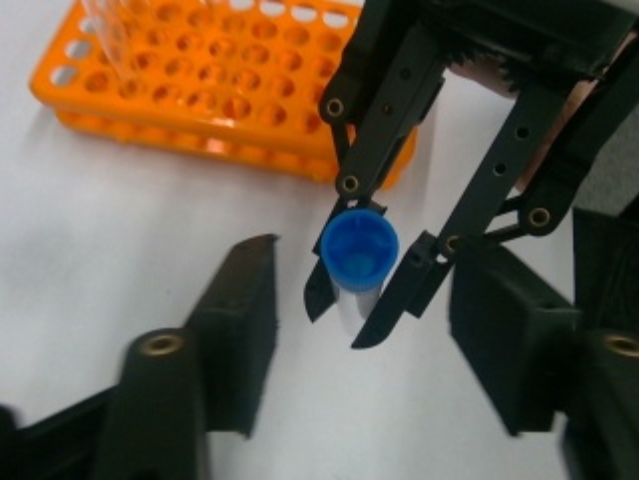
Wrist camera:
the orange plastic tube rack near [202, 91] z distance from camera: 270 mm.
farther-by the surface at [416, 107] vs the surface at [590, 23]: 36 mm.
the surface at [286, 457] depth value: 239 mm.
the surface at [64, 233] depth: 283 mm.
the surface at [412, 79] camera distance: 121 mm.
